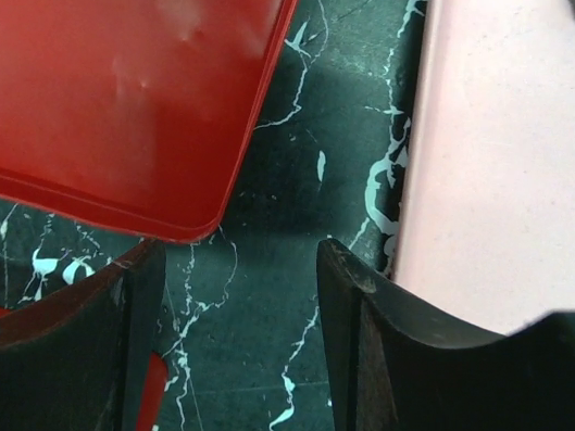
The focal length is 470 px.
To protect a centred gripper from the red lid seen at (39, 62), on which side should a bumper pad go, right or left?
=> left
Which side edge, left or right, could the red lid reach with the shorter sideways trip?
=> left
